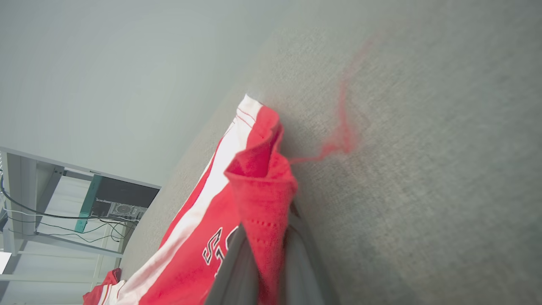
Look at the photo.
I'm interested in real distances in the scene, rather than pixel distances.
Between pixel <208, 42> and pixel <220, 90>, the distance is 127 mm.
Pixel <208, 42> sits 492 mm from the camera.
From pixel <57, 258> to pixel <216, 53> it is 2364 mm.
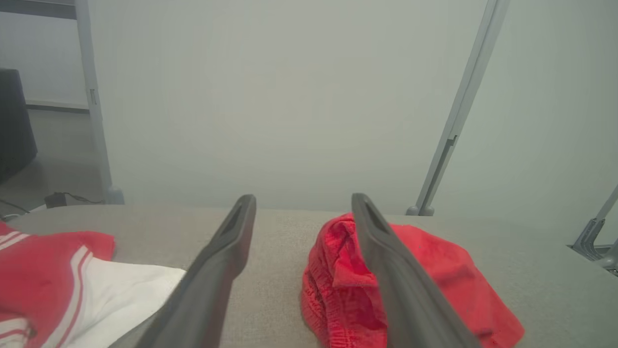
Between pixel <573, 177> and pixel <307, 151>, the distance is 1061 mm.
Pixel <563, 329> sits 265 mm from the camera.
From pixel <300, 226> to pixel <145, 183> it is 521 mm.
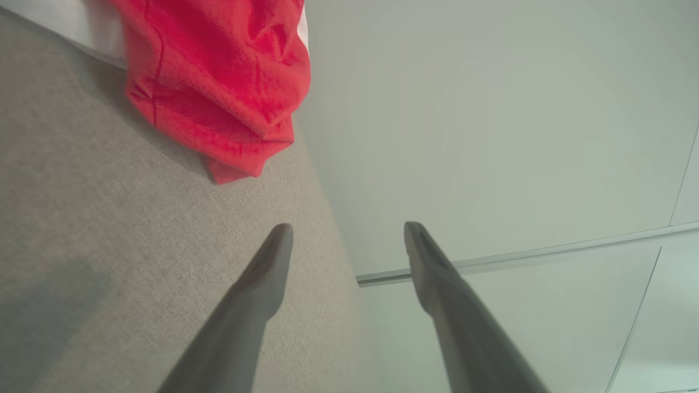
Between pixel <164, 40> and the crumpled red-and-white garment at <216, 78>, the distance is 30 mm.
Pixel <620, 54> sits 580 mm from the camera.
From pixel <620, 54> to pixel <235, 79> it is 812 mm.
